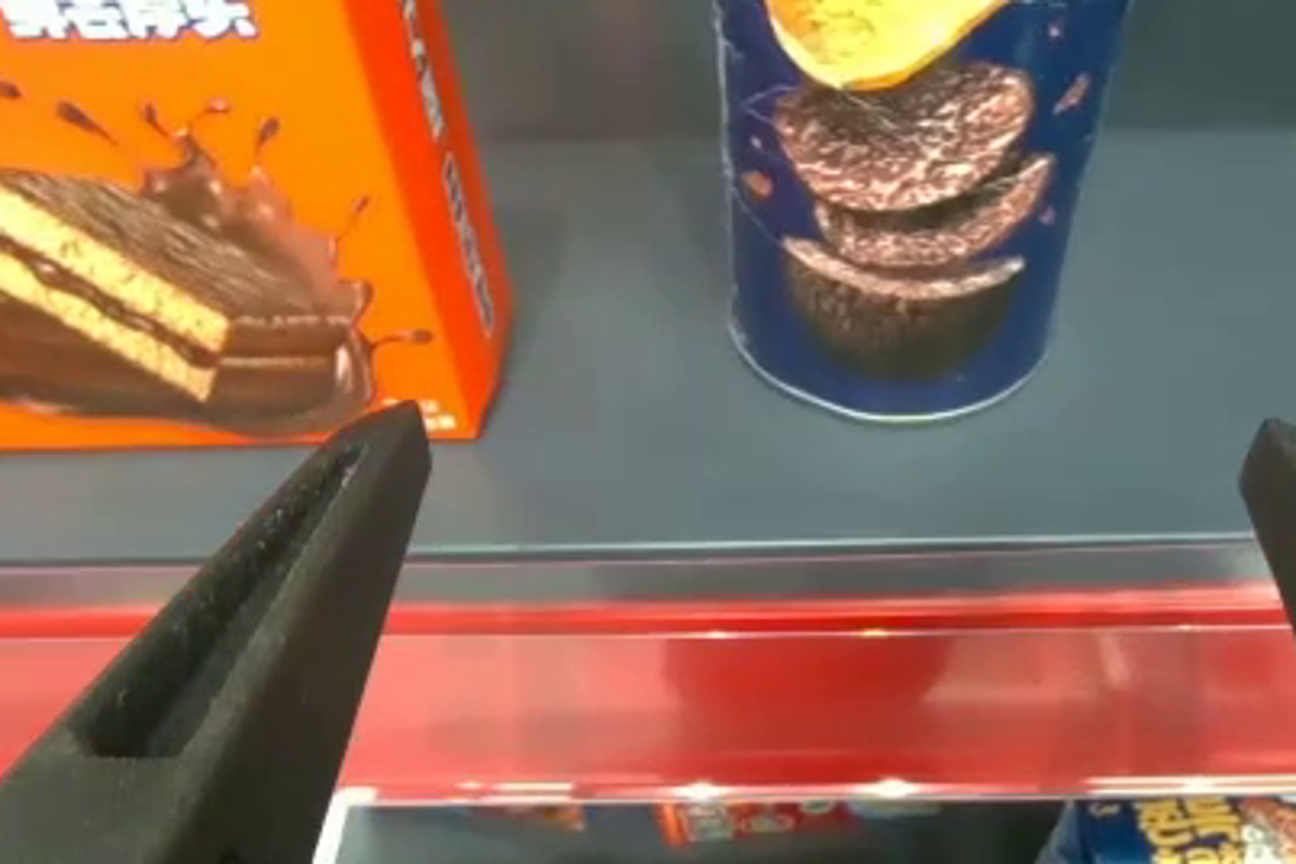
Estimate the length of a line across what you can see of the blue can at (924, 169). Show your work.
True size ≈ 6.1 cm
Endpoints: (726, 169), (1081, 169)
Apparent size = 1081 - 726 = 355 px
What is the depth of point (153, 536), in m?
0.197
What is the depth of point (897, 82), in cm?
15.9
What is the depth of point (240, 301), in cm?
18.4
